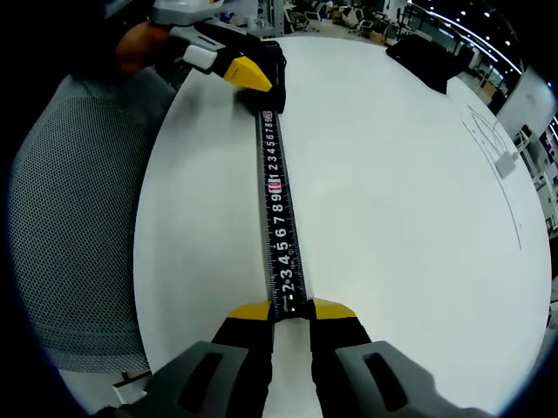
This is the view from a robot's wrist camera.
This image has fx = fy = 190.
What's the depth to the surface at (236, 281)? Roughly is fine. 13 centimetres.
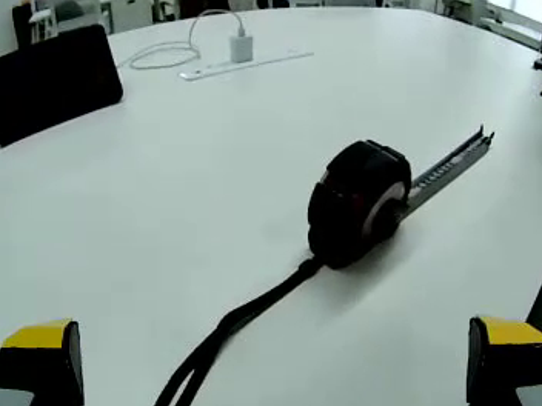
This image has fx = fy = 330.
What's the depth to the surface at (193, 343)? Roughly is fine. 20 centimetres.
